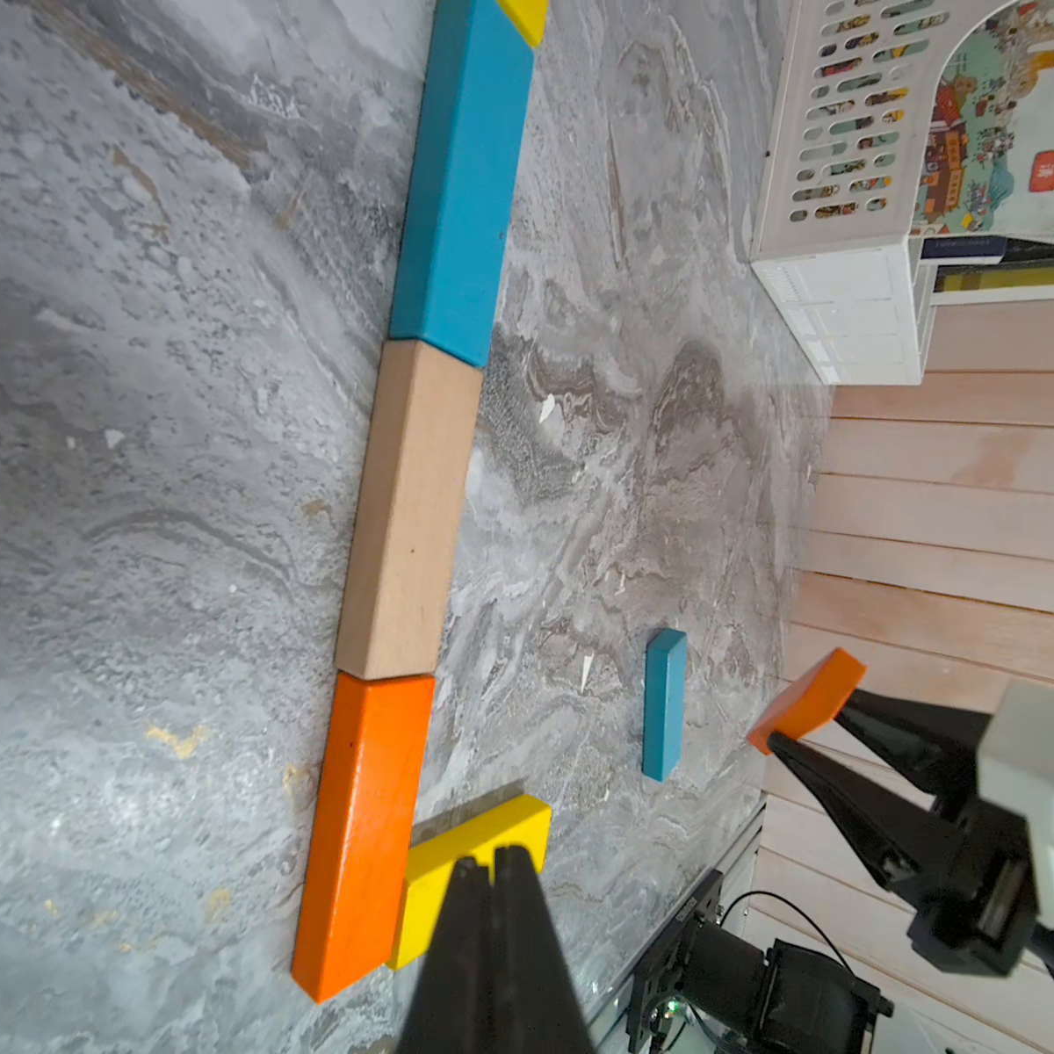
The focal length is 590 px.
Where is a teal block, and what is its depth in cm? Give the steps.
Location: (480, 68)
Opposite edges: (412, 172), (513, 187)
Size in pixels = √((513 − 412)² + (187 − 172)²) = 102 px
Actual size ≈ 3.1 cm
Distance = focal length × actual size ÷ size in pixels = 590 × 3.1 ÷ 102 = 17.9 cm
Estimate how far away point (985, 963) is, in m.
0.224
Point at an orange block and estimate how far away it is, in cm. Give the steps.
Location: (380, 711)
Opposite edges: (336, 992), (386, 680)
Size in pixels = √((386 − 336)² + (992 − 680)²) = 316 px
Actual size ≈ 8.9 cm
Distance = focal length × actual size ÷ size in pixels = 590 × 8.9 ÷ 316 = 16.6 cm
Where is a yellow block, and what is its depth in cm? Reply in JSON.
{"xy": [516, 825], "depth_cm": 24.0}
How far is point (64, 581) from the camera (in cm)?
11.7
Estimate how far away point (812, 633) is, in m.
0.743
